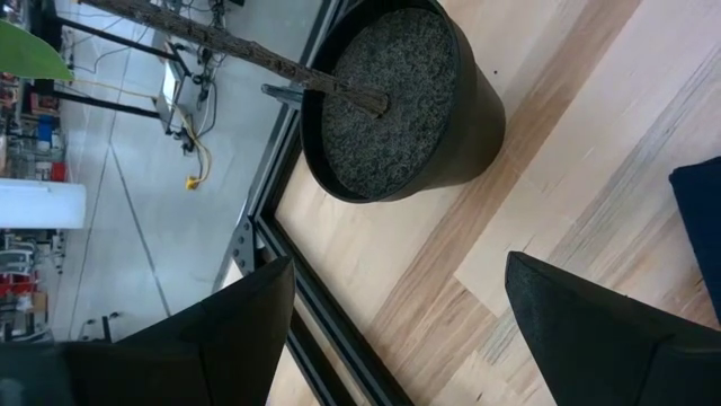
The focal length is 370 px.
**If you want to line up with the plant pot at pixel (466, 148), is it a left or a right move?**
Right for the plant pot.

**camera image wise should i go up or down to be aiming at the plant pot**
Up in the wrist-cam view.

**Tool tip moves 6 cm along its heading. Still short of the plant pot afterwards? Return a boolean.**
true

